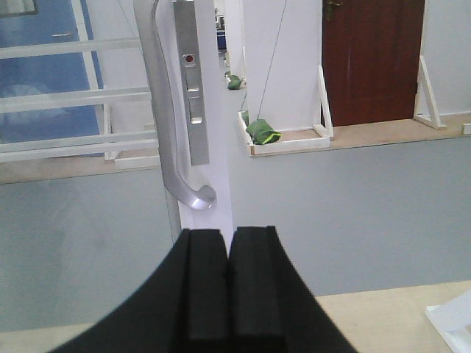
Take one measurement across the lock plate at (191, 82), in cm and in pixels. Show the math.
True size ≈ 2.5 cm
Edge pixels: (183, 83), (201, 81)
Size in pixels = √((201 − 183)² + (83 − 81)²) = 18 px
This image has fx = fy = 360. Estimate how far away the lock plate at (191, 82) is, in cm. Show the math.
Distance from the camera = focal length × true size / size in pixels = 360 × 2.5 / 18 = 50.0 cm
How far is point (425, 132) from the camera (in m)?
3.06
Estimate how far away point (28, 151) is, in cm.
53.8
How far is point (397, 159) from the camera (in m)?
2.63
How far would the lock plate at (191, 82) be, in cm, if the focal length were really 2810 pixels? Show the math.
Distance from the camera = focal length × true size / size in pixels = 2810 × 2.5 / 18 = 390.3 cm
